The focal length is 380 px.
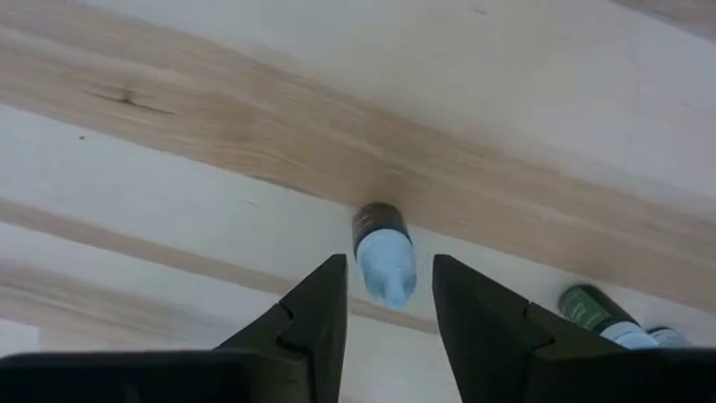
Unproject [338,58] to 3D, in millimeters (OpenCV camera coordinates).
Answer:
(-6, -46, 122)

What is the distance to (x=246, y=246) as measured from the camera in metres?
0.146

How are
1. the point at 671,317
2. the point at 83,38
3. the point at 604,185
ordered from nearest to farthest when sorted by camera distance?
the point at 83,38
the point at 604,185
the point at 671,317

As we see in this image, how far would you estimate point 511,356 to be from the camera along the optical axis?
0.208ft

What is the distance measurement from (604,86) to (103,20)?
0.537 ft

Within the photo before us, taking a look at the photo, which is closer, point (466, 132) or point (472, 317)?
point (472, 317)

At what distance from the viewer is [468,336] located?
3.20 inches

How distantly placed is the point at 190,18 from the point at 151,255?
0.288 ft

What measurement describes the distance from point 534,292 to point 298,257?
0.318 ft

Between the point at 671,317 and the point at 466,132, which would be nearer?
the point at 466,132

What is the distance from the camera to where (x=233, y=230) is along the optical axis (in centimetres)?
14.4

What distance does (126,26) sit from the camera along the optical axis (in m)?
0.117

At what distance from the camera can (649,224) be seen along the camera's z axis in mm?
148

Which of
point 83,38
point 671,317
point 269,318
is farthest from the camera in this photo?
point 671,317

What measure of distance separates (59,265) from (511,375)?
165mm

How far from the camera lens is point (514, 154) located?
0.136m

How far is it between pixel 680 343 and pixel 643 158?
0.084 m

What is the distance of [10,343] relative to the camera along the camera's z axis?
0.521 ft

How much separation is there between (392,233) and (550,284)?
7.9 centimetres

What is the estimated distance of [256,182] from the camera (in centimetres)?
13.7

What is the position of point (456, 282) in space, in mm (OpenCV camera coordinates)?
(22, 18, 87)

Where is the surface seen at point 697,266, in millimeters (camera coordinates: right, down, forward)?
(139, 27, 157)

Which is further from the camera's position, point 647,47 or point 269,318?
point 647,47
